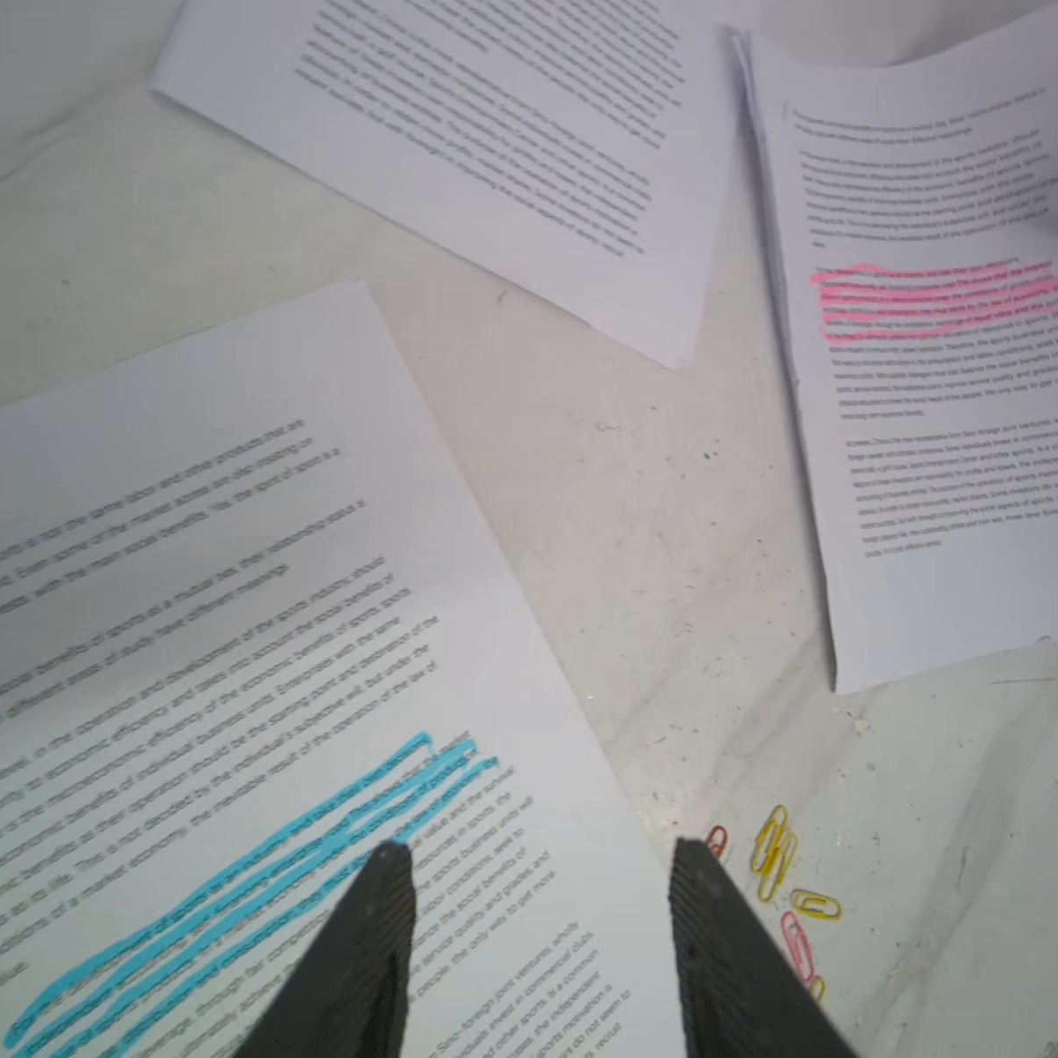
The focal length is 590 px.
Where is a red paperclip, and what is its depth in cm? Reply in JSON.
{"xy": [795, 931], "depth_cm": 25.2}
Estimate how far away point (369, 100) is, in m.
0.218
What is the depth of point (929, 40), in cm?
35.1
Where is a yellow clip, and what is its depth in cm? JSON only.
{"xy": [766, 846], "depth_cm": 25.1}
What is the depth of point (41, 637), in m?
0.166
